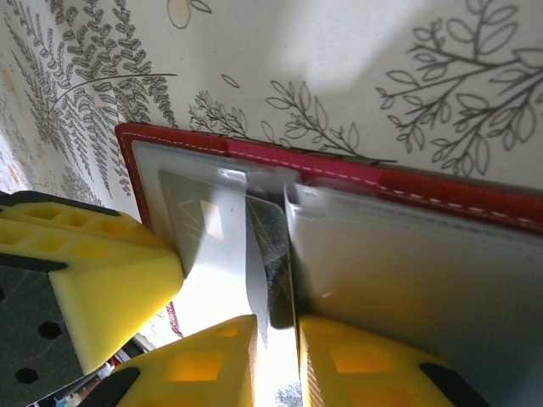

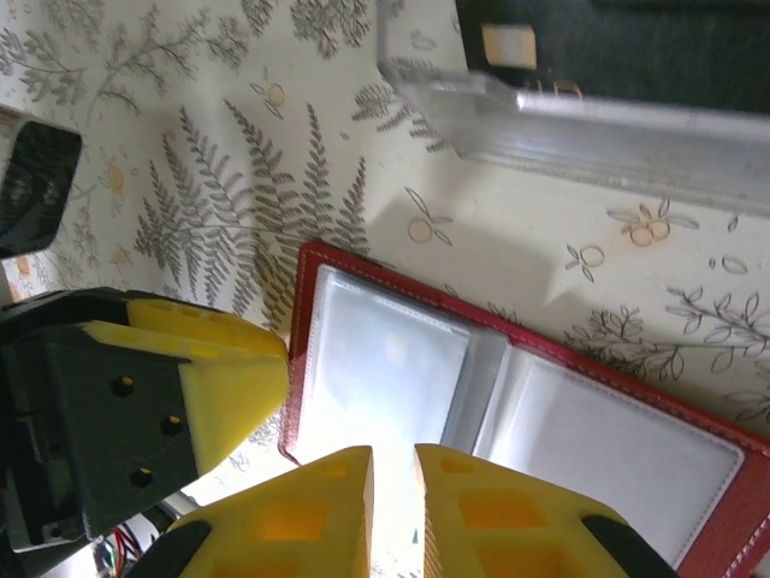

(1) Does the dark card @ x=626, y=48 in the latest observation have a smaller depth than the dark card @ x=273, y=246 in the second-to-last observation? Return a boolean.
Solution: false
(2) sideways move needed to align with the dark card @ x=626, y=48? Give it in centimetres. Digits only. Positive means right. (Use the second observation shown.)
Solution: +5.3
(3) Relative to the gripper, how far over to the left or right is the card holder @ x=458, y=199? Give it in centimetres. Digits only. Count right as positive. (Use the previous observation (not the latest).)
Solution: +2.8
